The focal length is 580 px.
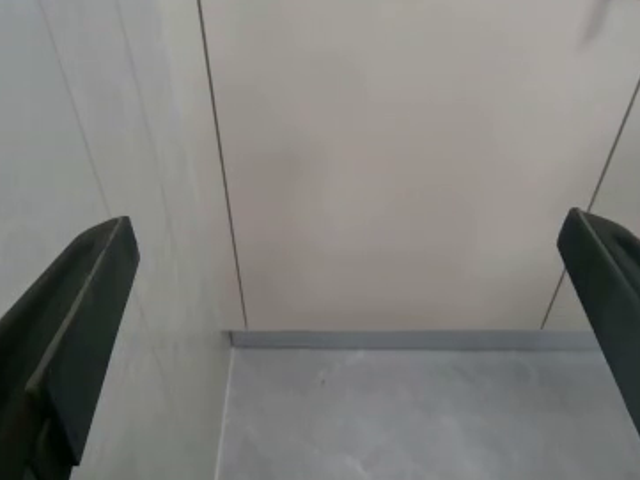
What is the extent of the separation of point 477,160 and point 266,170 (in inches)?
8.66

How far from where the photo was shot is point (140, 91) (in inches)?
16.49

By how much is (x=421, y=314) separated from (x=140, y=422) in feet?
1.407

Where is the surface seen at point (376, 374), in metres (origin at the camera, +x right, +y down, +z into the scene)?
(0.086, 0.206, 0.879)

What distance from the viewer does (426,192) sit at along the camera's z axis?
630 millimetres

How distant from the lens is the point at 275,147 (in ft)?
1.939

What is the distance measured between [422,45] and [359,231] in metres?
0.226

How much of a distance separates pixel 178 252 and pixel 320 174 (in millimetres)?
172

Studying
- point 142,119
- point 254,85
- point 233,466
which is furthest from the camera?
point 233,466

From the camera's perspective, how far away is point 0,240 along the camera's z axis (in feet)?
0.778

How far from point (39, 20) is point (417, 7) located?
32.9cm

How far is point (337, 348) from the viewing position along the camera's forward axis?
0.909 meters

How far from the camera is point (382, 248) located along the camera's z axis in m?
0.687

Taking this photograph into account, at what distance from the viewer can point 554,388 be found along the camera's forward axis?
34.02 inches

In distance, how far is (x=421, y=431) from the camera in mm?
812

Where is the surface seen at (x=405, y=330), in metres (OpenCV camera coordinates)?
(0.117, 0.124, 0.793)

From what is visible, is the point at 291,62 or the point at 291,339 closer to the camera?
the point at 291,62

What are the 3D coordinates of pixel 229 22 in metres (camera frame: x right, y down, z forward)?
(-0.079, -0.189, 0.504)

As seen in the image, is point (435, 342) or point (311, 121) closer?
point (311, 121)

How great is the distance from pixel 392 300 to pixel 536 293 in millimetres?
184

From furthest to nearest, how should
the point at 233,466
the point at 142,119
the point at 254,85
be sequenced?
the point at 233,466
the point at 254,85
the point at 142,119

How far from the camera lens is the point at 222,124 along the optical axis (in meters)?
0.572
